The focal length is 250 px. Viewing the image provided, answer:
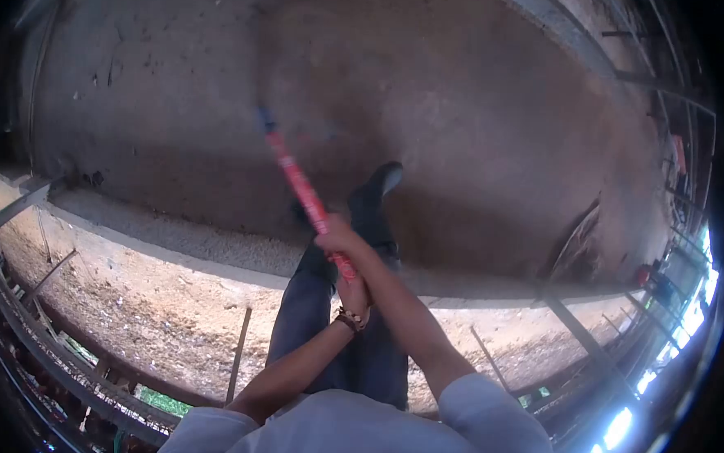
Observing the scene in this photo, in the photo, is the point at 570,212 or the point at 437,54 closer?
the point at 437,54

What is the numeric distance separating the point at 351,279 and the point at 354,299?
1.69 inches

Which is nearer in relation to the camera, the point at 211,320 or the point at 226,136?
the point at 226,136

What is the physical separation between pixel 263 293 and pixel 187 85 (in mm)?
1063

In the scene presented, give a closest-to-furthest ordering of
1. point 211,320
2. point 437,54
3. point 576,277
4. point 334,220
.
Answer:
point 334,220
point 437,54
point 211,320
point 576,277

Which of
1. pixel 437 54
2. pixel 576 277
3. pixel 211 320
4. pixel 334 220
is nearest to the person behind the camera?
pixel 334 220

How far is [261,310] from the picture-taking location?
1.231 m

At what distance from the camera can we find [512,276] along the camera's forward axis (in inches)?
52.90

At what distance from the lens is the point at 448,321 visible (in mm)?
1470

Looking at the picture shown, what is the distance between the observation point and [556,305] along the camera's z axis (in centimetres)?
127.8

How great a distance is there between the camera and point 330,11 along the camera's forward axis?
0.711 meters

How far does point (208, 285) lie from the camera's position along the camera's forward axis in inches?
44.24

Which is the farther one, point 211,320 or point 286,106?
point 211,320

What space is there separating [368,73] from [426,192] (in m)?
0.561

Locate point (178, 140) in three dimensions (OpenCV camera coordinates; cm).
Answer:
(-78.9, -36.4, 83.0)

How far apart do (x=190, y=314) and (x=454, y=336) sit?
1.707 m

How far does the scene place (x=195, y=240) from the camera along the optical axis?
2.864 feet

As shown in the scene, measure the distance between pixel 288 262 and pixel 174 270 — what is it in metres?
0.729

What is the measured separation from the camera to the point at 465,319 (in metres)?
1.502

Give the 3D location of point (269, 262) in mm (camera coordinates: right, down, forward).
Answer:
(-362, 144, 942)

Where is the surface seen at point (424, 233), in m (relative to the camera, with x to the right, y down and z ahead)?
(0.291, 0.036, 1.157)

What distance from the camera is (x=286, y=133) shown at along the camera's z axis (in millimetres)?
936

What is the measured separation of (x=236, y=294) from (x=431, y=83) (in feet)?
4.469
